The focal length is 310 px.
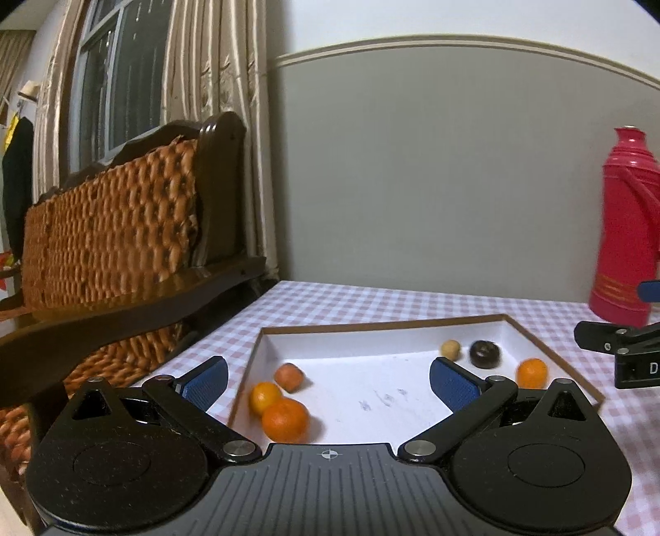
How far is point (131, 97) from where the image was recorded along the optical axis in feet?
3.341

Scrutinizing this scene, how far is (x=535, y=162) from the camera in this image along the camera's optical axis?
19.21 inches

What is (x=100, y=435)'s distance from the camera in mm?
52

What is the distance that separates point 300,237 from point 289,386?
18.46 inches

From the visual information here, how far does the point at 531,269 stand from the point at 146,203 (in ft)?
2.835

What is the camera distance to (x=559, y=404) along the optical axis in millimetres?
71

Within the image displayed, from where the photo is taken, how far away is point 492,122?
19.59 inches

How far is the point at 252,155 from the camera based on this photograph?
25.27 inches

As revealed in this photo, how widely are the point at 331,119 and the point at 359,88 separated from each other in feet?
0.322

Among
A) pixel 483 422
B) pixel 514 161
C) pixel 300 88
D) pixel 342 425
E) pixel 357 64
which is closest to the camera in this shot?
pixel 483 422

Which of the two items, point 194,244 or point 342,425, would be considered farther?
point 194,244

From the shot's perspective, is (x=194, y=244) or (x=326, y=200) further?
(x=326, y=200)

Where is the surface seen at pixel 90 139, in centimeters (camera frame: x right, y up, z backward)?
(-139.8, 84.5, -123.6)

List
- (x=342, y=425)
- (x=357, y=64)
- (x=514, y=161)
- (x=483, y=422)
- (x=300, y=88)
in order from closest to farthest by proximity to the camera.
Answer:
1. (x=483, y=422)
2. (x=342, y=425)
3. (x=514, y=161)
4. (x=357, y=64)
5. (x=300, y=88)

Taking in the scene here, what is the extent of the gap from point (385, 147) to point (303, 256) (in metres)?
0.317

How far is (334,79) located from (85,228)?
0.847m

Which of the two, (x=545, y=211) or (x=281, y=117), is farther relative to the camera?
(x=281, y=117)

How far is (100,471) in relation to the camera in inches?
1.60

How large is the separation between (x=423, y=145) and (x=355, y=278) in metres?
0.331

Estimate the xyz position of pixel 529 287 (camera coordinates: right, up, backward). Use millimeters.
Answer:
(427, -7, -563)

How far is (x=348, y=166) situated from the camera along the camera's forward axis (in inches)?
24.95

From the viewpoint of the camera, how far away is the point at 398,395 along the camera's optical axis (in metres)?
0.302

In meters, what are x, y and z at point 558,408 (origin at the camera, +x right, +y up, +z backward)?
(0.071, -0.039, -0.071)
